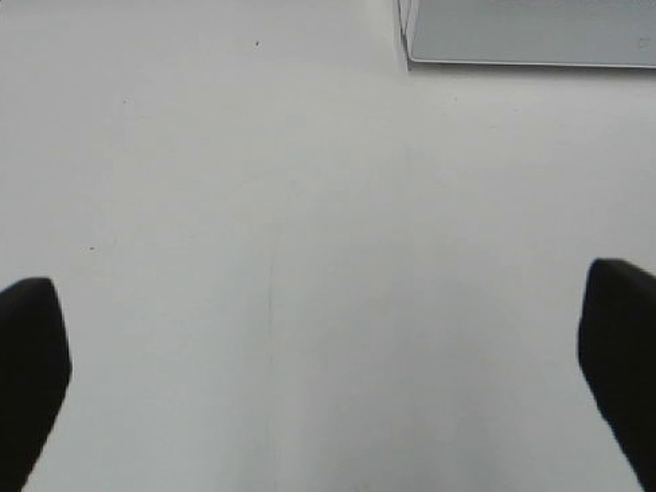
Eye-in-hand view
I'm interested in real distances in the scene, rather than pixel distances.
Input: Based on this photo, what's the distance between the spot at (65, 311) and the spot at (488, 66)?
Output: 37.7 centimeters
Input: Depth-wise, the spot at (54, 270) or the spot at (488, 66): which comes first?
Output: The spot at (54, 270)
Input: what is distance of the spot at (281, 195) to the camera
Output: 46.4 centimeters
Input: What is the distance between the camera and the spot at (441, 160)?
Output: 48.8 centimeters
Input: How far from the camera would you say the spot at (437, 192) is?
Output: 47.0 centimeters
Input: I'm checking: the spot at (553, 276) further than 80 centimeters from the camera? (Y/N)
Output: N
